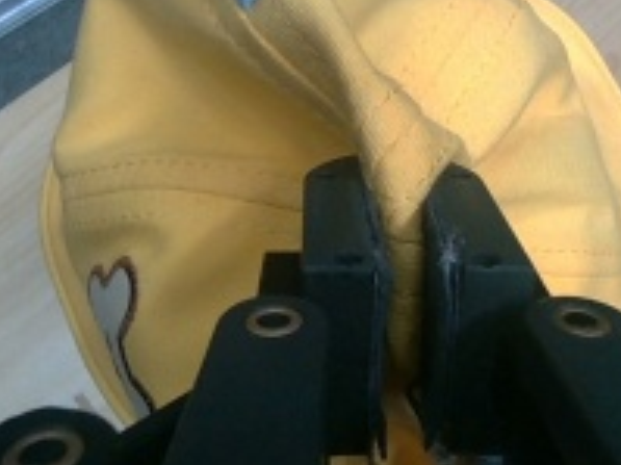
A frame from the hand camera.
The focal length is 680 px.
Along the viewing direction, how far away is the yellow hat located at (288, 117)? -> About 12.1 cm from the camera.
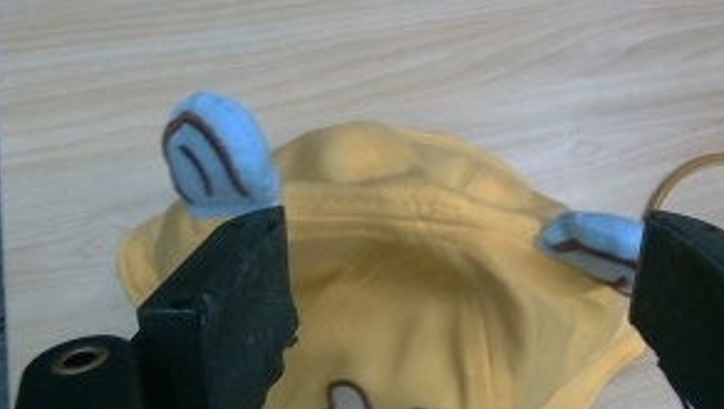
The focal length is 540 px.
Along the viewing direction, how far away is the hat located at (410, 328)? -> About 16.5 cm from the camera.
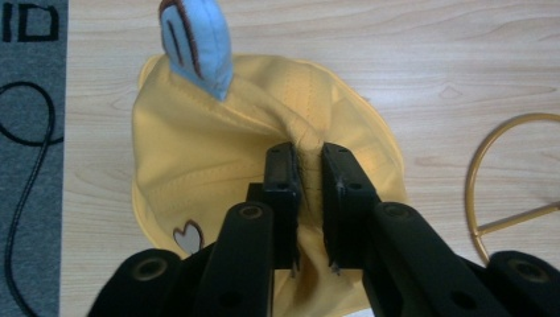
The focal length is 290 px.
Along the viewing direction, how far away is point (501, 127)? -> About 24.6 cm from the camera.
